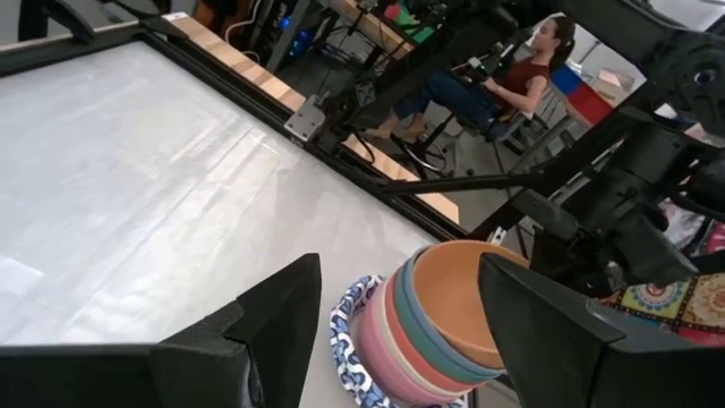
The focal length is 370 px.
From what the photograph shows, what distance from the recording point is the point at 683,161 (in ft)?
1.118

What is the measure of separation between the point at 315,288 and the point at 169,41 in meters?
0.804

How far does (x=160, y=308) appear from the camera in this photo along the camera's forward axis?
0.388 metres

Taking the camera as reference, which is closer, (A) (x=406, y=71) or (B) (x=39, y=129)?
(B) (x=39, y=129)

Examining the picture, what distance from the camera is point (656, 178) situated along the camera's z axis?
1.145 ft

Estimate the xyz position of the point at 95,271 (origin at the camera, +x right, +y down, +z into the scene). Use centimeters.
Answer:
(-28.0, 6.6, 37.4)

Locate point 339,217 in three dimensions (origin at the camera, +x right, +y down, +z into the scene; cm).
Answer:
(-5.0, 1.8, 68.1)

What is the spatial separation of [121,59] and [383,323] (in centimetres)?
61.5

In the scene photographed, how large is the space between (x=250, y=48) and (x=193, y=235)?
93.97 inches

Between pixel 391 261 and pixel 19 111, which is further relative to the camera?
pixel 391 261

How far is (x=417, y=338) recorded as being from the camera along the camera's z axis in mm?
366

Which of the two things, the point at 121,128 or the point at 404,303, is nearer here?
the point at 404,303

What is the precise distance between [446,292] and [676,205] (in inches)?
9.19

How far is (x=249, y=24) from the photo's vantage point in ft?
8.096

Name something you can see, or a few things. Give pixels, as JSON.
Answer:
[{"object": "seated person", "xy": [520, 76]}, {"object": "orange bowl", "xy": [465, 297]}]

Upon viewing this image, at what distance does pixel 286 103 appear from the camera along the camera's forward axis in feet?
2.661

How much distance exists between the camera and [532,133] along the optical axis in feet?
12.004

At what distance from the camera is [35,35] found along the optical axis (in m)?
0.555
